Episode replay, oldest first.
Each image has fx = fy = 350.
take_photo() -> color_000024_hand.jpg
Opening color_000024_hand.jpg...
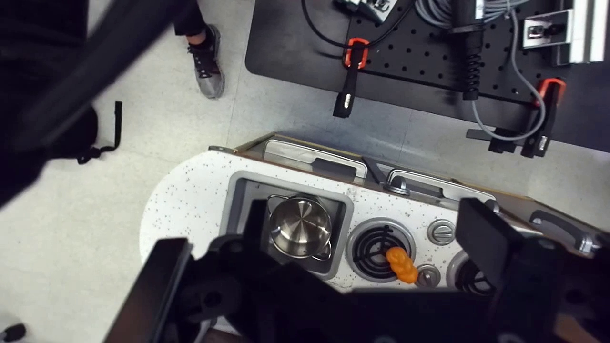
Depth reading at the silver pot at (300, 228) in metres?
0.731
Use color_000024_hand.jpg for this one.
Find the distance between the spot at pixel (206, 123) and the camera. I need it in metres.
1.320
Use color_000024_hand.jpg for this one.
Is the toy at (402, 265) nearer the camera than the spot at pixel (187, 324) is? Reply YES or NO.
NO
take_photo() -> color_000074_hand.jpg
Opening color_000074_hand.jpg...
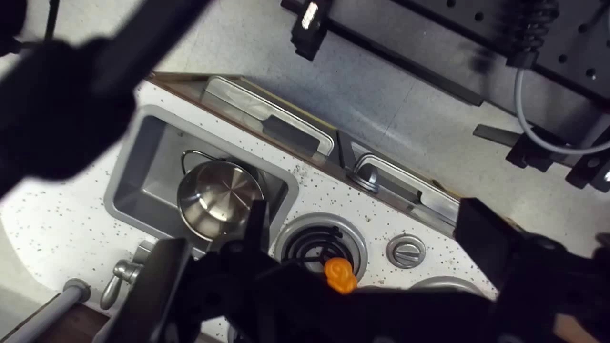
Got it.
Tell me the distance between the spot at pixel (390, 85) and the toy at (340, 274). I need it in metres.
0.688
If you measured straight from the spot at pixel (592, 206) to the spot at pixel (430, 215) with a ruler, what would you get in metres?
0.794
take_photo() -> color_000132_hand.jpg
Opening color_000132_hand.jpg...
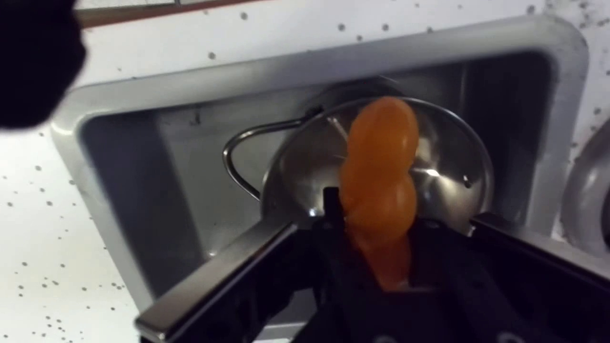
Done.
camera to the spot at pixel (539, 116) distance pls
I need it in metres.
0.165
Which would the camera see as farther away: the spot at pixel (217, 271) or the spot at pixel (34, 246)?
spot at pixel (34, 246)
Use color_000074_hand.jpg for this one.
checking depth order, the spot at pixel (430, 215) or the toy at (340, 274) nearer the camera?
toy at (340, 274)
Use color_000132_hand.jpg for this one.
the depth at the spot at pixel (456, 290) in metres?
0.087
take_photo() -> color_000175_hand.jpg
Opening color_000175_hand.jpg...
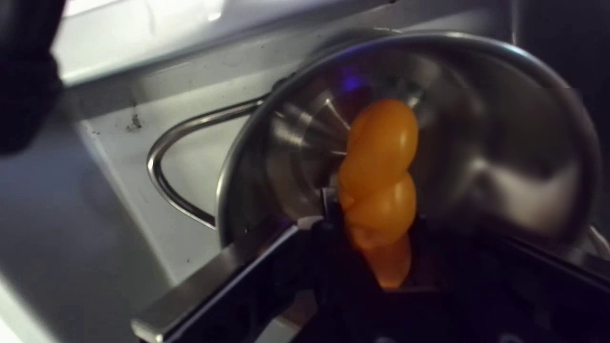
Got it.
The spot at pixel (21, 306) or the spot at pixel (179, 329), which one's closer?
spot at pixel (179, 329)
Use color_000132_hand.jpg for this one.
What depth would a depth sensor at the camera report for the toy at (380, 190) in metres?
0.117
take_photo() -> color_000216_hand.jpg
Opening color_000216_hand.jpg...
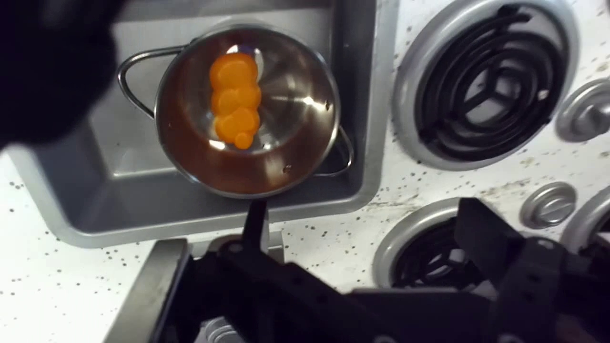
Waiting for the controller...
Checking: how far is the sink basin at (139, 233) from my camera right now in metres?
0.268
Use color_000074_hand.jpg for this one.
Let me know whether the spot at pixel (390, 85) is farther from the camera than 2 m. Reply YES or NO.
NO
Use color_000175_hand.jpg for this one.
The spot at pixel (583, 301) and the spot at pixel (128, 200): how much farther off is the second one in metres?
0.084
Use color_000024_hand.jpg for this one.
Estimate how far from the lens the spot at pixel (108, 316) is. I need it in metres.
1.481
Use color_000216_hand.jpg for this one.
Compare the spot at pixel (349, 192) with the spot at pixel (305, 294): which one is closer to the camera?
spot at pixel (305, 294)
